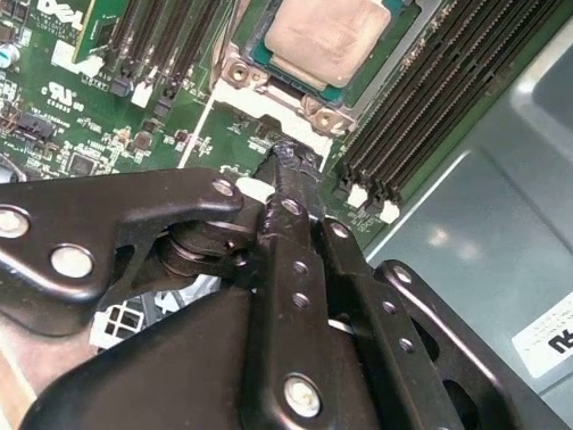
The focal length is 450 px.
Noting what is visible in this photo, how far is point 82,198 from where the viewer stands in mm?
80

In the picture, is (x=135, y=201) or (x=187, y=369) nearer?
(x=187, y=369)

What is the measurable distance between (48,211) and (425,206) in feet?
0.661

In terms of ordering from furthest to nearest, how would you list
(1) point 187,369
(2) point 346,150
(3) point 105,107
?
(2) point 346,150
(3) point 105,107
(1) point 187,369

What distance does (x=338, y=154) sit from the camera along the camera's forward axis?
0.234 metres

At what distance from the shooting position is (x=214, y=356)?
0.069 meters

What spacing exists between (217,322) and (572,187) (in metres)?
0.150

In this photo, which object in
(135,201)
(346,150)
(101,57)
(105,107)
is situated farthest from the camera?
(346,150)

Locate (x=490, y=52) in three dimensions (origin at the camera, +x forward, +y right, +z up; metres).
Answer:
(0.206, 0.091, 0.073)

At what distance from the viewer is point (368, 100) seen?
216 mm

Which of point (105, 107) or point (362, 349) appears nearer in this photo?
point (362, 349)

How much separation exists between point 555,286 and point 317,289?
11.1 centimetres

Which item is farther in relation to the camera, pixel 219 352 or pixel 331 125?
pixel 331 125

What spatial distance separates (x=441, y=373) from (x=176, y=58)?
0.540 ft

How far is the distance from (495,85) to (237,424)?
0.674 ft

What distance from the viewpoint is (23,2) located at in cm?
18.2

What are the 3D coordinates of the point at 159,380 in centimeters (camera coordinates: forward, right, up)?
(6.0, -1.7, -2.2)

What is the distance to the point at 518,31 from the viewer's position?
20.1cm

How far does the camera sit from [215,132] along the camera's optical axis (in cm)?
22.3

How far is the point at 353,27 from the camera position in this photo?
18.9cm

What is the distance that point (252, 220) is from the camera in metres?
0.117

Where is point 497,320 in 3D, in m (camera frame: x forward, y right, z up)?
(0.173, 0.078, -0.039)

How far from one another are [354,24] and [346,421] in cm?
16.3
